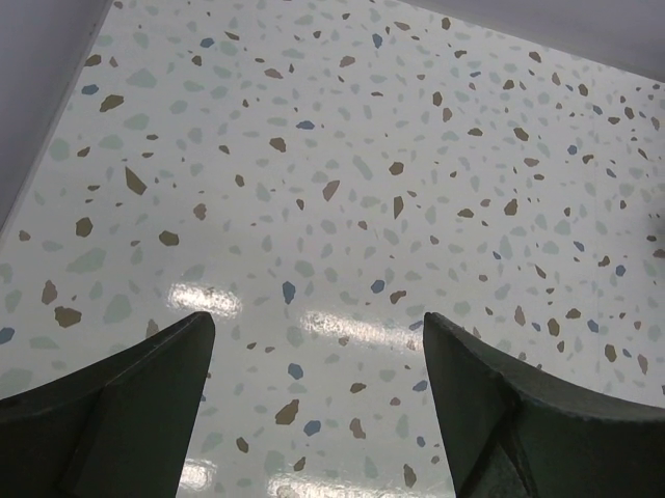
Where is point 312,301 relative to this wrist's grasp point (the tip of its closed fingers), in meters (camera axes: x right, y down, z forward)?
(-0.018, 0.023, 0.240)

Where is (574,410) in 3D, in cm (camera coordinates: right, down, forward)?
(3.7, 2.5, 6.2)

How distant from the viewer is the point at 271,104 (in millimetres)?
438

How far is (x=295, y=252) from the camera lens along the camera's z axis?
39.8cm

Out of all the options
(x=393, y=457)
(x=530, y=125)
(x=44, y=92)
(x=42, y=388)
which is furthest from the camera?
(x=530, y=125)

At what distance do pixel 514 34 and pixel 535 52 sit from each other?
37 mm

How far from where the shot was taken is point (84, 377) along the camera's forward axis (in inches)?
3.39

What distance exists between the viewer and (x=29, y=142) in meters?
0.380

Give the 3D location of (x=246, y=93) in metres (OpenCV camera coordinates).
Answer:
(-0.100, -0.172, 0.436)

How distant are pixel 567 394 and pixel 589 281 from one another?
0.447 m

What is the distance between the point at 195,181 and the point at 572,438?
396mm

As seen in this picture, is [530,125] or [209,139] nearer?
[209,139]

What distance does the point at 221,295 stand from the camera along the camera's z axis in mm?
374

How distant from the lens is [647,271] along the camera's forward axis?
0.472m

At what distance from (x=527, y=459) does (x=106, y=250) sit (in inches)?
15.18

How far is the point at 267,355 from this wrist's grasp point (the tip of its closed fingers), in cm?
23.6

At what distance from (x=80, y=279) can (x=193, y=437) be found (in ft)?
0.558

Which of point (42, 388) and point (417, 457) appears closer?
point (42, 388)

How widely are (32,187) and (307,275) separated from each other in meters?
0.265

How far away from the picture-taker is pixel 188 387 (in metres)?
0.121

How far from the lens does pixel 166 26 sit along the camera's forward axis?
0.440m

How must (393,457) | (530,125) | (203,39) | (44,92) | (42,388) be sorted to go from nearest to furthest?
(42,388) → (393,457) → (44,92) → (203,39) → (530,125)

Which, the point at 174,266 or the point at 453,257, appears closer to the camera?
the point at 174,266

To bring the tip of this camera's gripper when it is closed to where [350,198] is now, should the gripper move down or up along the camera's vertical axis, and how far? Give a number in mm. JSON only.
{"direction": "up", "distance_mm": 81}

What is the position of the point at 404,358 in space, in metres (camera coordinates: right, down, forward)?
(0.063, 0.102, 0.390)

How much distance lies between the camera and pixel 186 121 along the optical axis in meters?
0.414

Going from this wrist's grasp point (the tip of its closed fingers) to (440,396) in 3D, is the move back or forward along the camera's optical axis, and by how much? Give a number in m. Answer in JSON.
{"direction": "back", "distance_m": 0.024}
